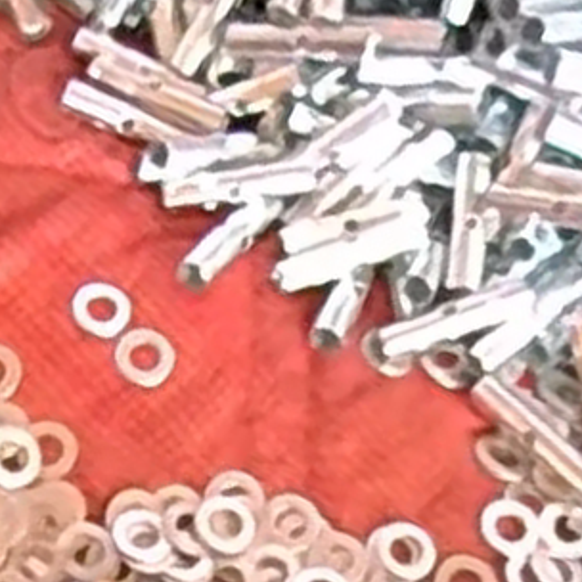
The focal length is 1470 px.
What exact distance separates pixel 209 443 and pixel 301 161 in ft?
0.294

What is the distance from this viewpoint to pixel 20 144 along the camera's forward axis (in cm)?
41.7

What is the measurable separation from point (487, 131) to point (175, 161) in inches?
3.59

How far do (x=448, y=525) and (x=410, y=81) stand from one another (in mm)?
128

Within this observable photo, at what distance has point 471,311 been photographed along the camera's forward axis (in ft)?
1.363

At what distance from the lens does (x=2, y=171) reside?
41.0 centimetres

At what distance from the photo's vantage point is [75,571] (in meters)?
0.364

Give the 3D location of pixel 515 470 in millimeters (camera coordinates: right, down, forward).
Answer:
(61, 49, 409)

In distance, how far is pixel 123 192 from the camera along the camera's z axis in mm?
418

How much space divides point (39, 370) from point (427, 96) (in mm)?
138

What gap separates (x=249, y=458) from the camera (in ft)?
1.285

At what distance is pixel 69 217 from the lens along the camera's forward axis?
1.338ft

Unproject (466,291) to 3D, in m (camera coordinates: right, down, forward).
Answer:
(0.048, 0.000, 0.417)

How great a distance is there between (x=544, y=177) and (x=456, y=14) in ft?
0.177

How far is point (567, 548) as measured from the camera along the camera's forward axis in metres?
0.395

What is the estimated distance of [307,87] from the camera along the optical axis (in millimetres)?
436

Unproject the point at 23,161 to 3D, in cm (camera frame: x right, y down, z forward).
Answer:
(-7.6, -3.7, 41.4)
